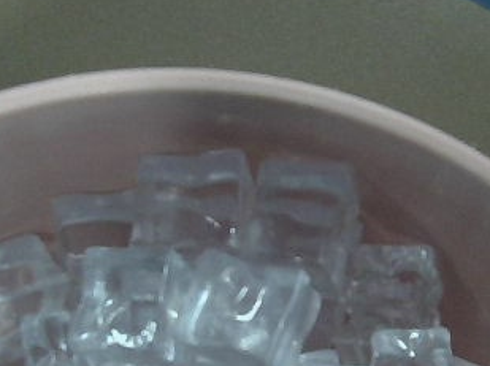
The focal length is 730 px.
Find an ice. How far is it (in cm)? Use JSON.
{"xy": [195, 198], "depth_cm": 15.6}
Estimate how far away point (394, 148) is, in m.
0.126
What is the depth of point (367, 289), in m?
0.167
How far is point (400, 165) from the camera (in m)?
0.133
